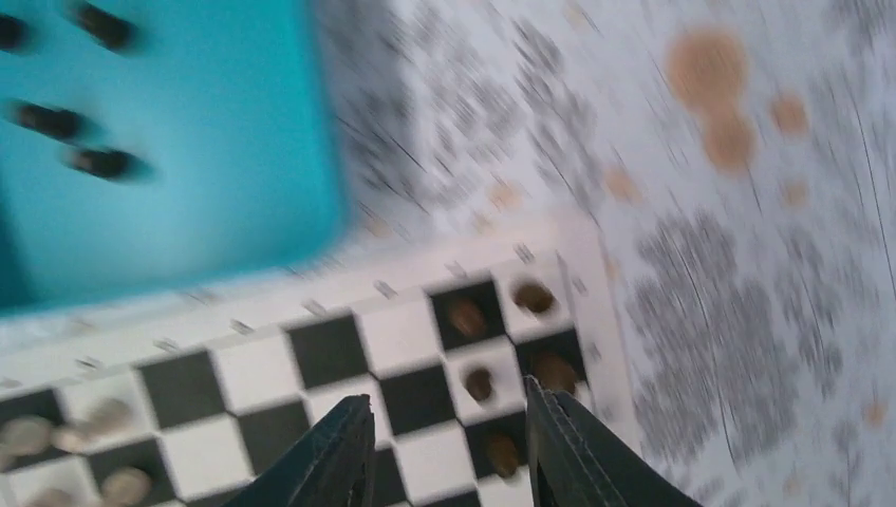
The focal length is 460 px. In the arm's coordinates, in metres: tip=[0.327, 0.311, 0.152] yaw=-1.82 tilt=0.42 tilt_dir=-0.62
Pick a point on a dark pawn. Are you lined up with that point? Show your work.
Dark pawn: at (107, 26)
Going straight down, the gripper lands at: (419, 309)
Error right in the picture ≈ -0.136 m
Error up in the picture ≈ 0.133 m
Picture right, in the arm's axes = (cos(yaw), sin(yaw)) = (cos(-1.82), sin(-1.82)) = (-0.247, -0.969)
Picture up, in the arm's axes = (-sin(yaw), cos(yaw)) = (0.969, -0.247)
Move = error right × picture right + error up × picture up = -0.136 × (-0.247, -0.969) + 0.133 × (0.969, -0.247) = (0.162, 0.099) m
New position = tip + move = (0.327, 0.311) + (0.162, 0.099) = (0.489, 0.410) m
Length of the move = √(0.162² + 0.099²) = 0.190 m
Lined up (within 0.02 m)? 0.190 ≥ 0.02, so no
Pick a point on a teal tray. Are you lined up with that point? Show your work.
Teal tray: at (206, 100)
Going straight down, the gripper lands at: (419, 309)
Error right in the picture ≈ -0.100 m
Error up in the picture ≈ 0.105 m
Picture right, in the arm's axes = (cos(yaw), sin(yaw)) = (cos(-1.82), sin(-1.82)) = (-0.247, -0.969)
Picture up, in the arm's axes = (-sin(yaw), cos(yaw)) = (0.969, -0.247)
Move = error right × picture right + error up × picture up = -0.100 × (-0.247, -0.969) + 0.105 × (0.969, -0.247) = (0.126, 0.071) m
New position = tip + move = (0.327, 0.311) + (0.126, 0.071) = (0.453, 0.382) m
Length of the move = √(0.126² + 0.071²) = 0.145 m
Lined up (within 0.02 m)? 0.145 ≥ 0.02, so no
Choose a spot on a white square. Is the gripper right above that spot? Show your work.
White square: at (203, 449)
Going straight down, the gripper lands at: (419, 309)
Error right in the picture ≈ -0.112 m
Error up in the picture ≈ -0.069 m
Picture right, in the arm's axes = (cos(yaw), sin(yaw)) = (cos(-1.82), sin(-1.82)) = (-0.247, -0.969)
Picture up, in the arm's axes = (-sin(yaw), cos(yaw)) = (0.969, -0.247)
Move = error right × picture right + error up × picture up = -0.112 × (-0.247, -0.969) + (-0.069) × (0.969, -0.247) = (-0.039, 0.126) m
New position = tip + move = (0.327, 0.311) + (-0.039, 0.126) = (0.288, 0.437) m
Length of the move = √((-0.039)² + 0.126²) = 0.132 m
Lined up (within 0.02 m)? 0.132 ≥ 0.02, so no
